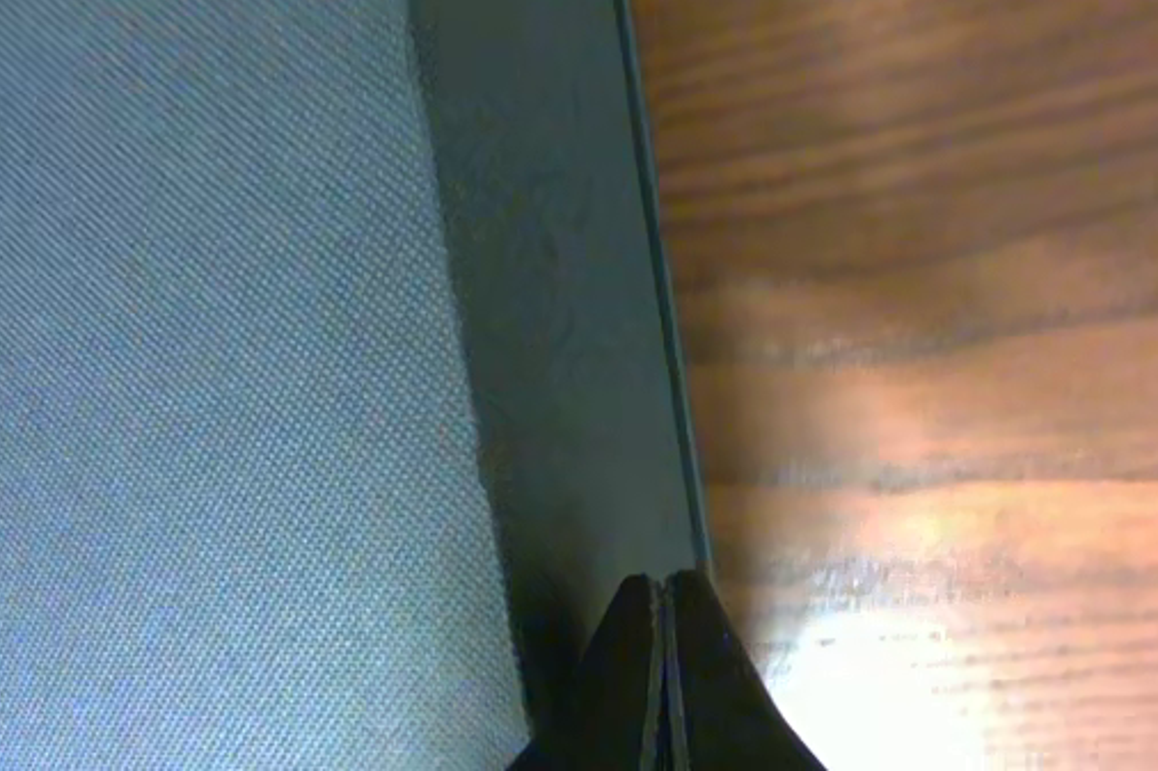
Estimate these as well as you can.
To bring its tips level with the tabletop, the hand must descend 6 centimetres.
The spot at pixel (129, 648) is 7 centimetres above the tabletop.
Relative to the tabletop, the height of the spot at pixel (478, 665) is 7 centimetres.
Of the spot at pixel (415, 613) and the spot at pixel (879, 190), the spot at pixel (415, 613) is higher.
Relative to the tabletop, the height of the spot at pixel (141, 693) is 7 centimetres.
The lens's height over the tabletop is 15 centimetres.
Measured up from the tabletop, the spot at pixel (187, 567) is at 7 centimetres.
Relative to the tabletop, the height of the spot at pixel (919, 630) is 0 centimetres.
